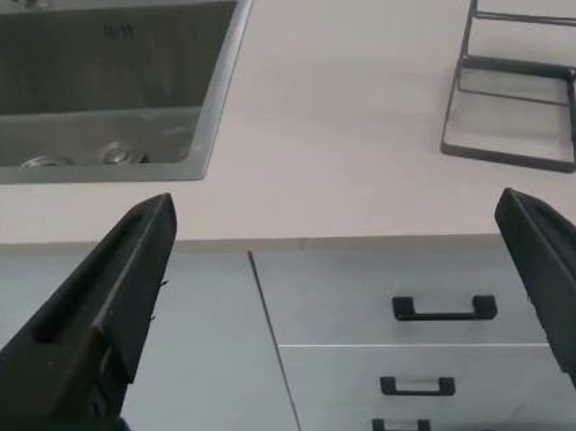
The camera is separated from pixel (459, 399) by 24.9 inches.
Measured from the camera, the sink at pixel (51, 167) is 16.6 inches away.
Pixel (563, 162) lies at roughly 14.6 inches from the camera.
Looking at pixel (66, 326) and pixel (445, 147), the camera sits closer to pixel (66, 326).
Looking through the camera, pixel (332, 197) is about 14.6 inches away.
